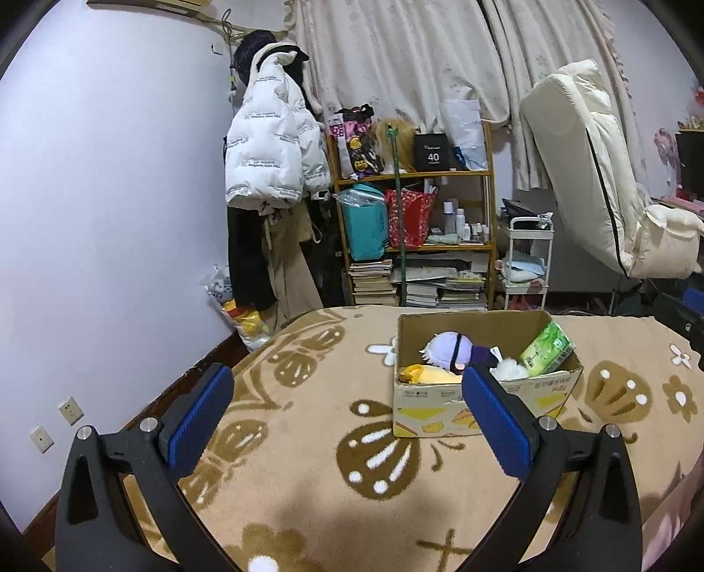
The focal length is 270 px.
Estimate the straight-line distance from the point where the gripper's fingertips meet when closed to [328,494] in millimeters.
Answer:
243

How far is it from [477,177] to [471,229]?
0.29 metres

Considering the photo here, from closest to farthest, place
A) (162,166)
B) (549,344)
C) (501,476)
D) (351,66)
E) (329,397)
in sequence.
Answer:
(501,476)
(549,344)
(329,397)
(162,166)
(351,66)

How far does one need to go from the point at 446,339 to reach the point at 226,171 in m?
0.86

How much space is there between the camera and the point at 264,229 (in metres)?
1.10

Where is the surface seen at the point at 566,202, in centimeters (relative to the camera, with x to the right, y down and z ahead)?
(90.0, -34.6, 80.4)

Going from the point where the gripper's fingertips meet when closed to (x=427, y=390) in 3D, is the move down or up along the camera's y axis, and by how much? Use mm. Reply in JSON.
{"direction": "down", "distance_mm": 75}

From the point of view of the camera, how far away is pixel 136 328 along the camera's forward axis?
839 millimetres

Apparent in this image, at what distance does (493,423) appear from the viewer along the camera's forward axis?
74mm

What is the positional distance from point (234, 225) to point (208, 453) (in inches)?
37.59

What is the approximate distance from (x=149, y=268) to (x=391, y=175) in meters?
1.09

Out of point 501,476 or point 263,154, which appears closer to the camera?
point 501,476

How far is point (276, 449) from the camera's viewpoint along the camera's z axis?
0.32 m

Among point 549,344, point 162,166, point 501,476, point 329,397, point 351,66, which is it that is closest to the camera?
point 501,476

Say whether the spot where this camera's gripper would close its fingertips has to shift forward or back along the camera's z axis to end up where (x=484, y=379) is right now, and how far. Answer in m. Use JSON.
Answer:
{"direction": "back", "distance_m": 0.040}

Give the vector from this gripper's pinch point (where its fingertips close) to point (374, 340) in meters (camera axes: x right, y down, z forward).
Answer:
(0.053, 0.074, 0.411)

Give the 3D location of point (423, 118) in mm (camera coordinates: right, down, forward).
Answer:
(349, -779, 1048)

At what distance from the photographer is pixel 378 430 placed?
13.12 inches

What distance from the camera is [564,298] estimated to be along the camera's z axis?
4.044 feet

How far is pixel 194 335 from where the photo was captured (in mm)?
1117

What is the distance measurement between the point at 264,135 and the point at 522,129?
3.693 ft

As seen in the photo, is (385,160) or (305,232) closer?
(385,160)

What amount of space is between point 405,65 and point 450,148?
19.98 inches

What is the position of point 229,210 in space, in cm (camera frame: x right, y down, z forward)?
(-52.3, -33.7, 108.7)

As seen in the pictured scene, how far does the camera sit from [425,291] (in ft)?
4.08

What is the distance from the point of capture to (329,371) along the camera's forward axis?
474mm

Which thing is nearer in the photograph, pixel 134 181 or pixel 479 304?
pixel 134 181
